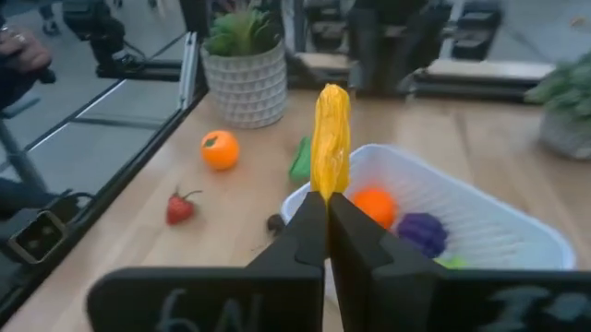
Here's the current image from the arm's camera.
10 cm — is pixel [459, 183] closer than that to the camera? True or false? False.
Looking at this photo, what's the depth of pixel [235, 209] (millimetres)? 382 mm.
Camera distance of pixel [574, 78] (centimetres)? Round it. 38 cm.
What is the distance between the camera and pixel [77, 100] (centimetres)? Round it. 256 cm.
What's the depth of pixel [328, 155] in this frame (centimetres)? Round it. 11 cm.
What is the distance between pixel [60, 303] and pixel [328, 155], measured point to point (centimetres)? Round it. 34 cm.
